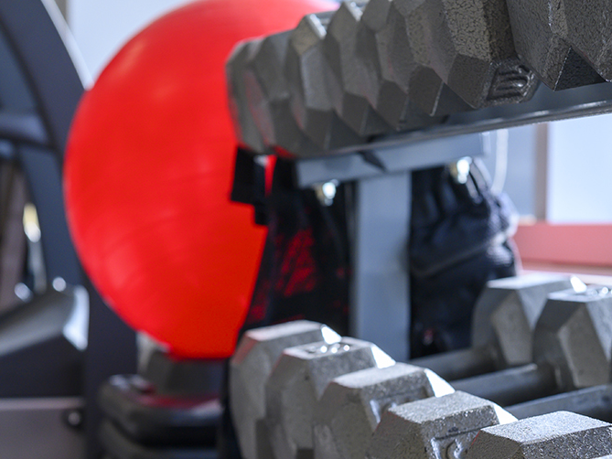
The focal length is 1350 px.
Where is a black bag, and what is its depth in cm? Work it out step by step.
Position in the image: (453, 253)
Endpoints: (435, 352), (473, 164)
Size in the image = sqrt((473 - 435)**2 + (352 - 164)**2) = 192 px
True size ~ 21.8 cm
Depth = focal length * true size / size in the image = 1350 * 21.8 / 192 = 153.3 cm
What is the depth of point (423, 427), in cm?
94.3
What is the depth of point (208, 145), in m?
1.72
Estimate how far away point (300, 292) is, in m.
1.51
